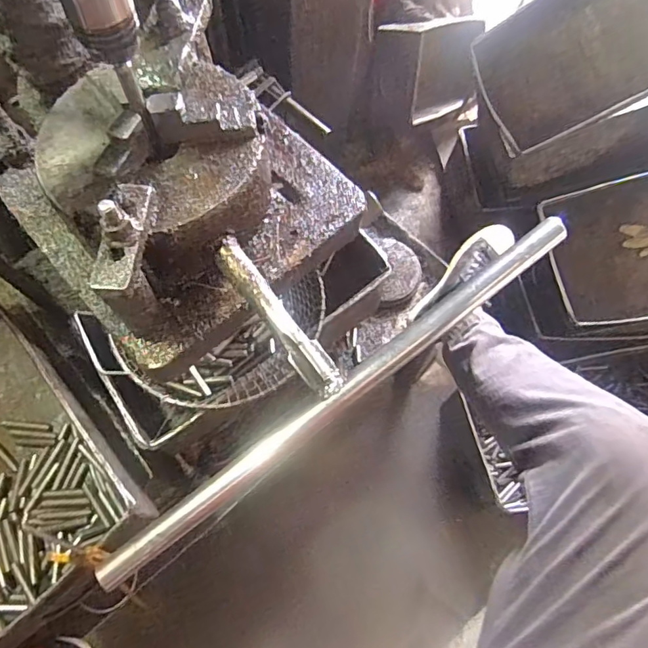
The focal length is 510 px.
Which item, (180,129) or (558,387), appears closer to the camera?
(180,129)

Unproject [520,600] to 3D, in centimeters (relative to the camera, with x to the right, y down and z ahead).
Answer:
(19.8, 28.1, 53.0)

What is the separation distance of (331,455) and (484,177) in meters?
0.939

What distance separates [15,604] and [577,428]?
736 millimetres

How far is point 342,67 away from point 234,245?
100.0 cm

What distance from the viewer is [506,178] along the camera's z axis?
4.943 ft

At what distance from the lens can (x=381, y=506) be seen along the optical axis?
130.3cm

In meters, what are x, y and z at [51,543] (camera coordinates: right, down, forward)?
(-0.372, 0.299, 0.677)

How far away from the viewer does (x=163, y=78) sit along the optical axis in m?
0.442

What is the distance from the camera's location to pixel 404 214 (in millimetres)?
1701

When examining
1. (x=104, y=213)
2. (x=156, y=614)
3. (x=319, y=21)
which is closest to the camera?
(x=104, y=213)

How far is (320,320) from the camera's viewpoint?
0.747m

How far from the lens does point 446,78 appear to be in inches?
77.37

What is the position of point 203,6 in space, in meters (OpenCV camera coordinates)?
(-0.114, -0.298, 0.474)

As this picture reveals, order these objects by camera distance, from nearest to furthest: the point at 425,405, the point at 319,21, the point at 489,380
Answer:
the point at 489,380 → the point at 319,21 → the point at 425,405

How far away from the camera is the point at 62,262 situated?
46.6 centimetres

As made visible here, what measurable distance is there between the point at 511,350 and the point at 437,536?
26.54 inches

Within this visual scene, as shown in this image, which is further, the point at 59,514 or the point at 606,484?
the point at 59,514

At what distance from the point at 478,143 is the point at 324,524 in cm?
117.9

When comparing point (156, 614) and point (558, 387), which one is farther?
point (156, 614)

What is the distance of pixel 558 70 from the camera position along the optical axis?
4.670 feet

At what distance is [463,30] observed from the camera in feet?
6.088

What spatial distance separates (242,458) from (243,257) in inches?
6.48
